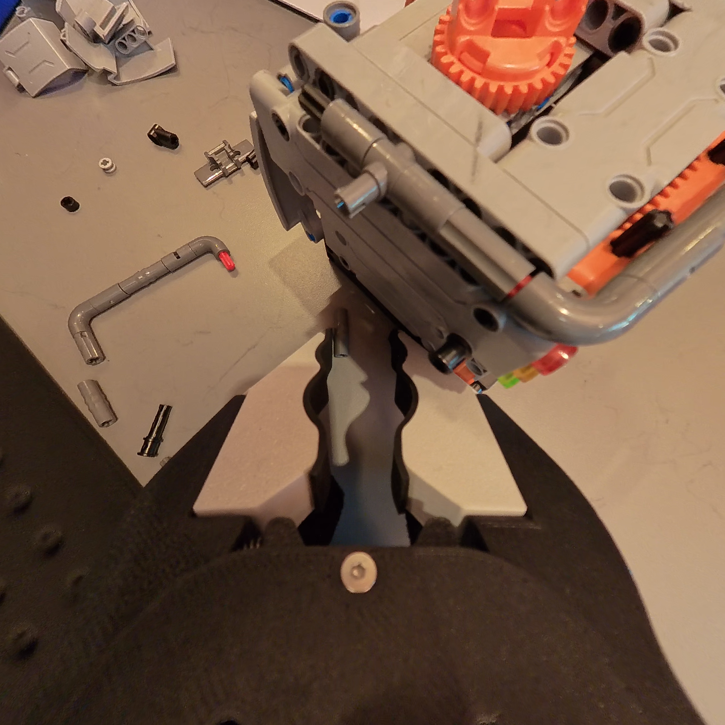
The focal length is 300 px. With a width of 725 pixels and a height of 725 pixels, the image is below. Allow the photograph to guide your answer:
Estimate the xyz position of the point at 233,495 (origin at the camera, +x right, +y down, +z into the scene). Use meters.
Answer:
(-0.027, 0.028, 0.065)

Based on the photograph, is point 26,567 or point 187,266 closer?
point 26,567

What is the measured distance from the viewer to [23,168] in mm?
184

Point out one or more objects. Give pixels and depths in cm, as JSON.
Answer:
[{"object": "small dark pin", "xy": [340, 332], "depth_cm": 15.4}, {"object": "grey-and-orange brick assembly", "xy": [490, 176], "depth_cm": 5.2}]

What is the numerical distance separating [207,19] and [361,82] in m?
0.266

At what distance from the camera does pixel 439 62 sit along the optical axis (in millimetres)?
64

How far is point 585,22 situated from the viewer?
0.215 feet

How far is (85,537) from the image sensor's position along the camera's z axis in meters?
0.119

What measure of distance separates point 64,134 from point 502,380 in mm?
290

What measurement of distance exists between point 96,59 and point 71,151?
0.062 meters

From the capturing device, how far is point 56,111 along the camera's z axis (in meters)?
0.195

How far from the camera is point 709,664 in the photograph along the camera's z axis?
11.9cm

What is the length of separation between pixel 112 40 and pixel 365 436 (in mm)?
298

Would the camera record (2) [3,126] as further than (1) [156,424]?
Yes

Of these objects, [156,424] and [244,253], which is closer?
[156,424]

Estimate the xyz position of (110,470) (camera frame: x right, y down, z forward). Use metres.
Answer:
(-0.111, 0.047, 0.134)

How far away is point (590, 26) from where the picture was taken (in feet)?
0.215

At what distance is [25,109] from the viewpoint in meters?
0.196
